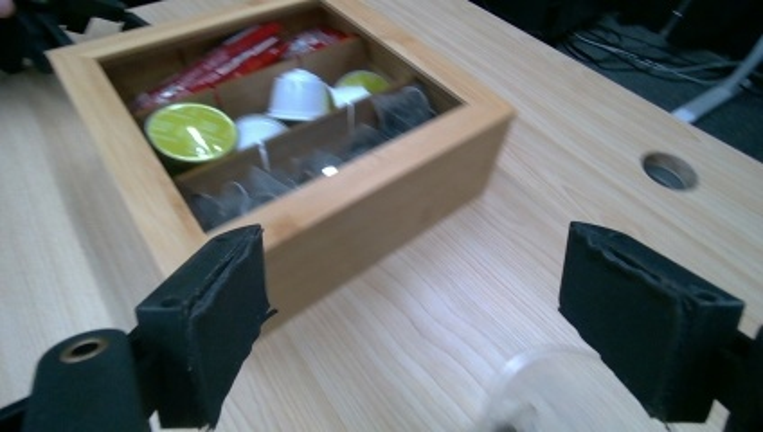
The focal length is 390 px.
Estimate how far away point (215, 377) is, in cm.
6.7
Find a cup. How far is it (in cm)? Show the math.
Pixel: (301, 101)
Edges: (272, 94), (328, 94)
Span in pixels = 328 - 272 = 56 px
Physical span ≈ 4.1 cm
Depth = focal length × physical span / span in pixels = 390 × 4.1 / 56 = 28.6 cm
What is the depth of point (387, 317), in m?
0.26
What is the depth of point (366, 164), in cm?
22.3
